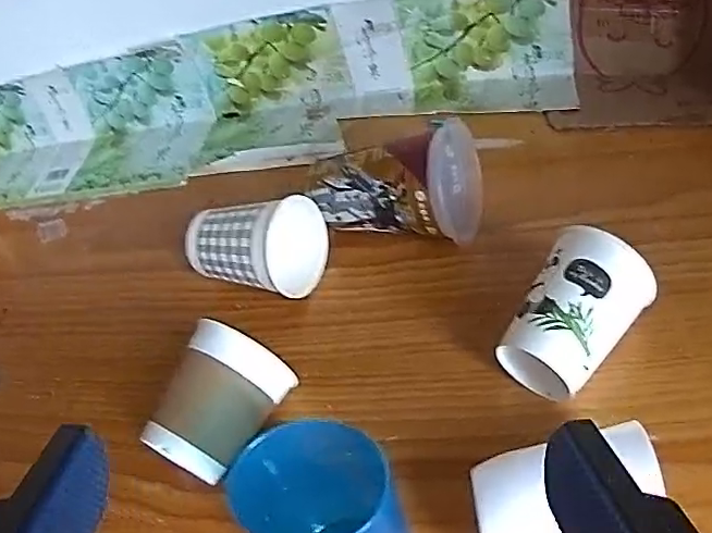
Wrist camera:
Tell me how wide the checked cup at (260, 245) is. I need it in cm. 6.1 centimetres
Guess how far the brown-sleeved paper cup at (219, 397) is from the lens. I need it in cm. 37.3 centimetres
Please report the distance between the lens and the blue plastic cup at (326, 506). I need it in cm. 32.4 centimetres
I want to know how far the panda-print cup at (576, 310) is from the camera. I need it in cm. 34.9 centimetres
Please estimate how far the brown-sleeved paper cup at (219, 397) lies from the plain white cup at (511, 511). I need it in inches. 6.9 inches
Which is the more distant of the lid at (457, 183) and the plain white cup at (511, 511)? the lid
